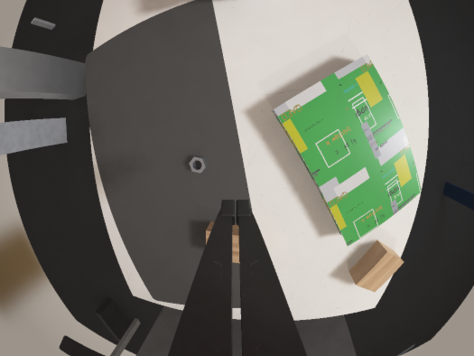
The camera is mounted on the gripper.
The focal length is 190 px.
Prompt: Looking at this frame, how far are the fingertips from the nut (inches)? Roughly is fine.
Response: 6 inches.

Prompt: Along the gripper's forward direction, how far do the fingertips have left to pixel [355, 38] (inches)? Roughly is fine.
Response: 6 inches.

Prompt: What horizontal-and-vertical displacement aligns the gripper with the block located at [376, 267] (inches)? Roughly is fine.
Response: Right 8 inches, then down 6 inches.

Prompt: how far till the fingertips are even with the book
(in inches) Roughly is fine.
Response: 3 inches.

Prompt: Give me the side offset to the book, measured from the fingertips. (in inches) Roughly is fine.
Response: Right 5 inches.

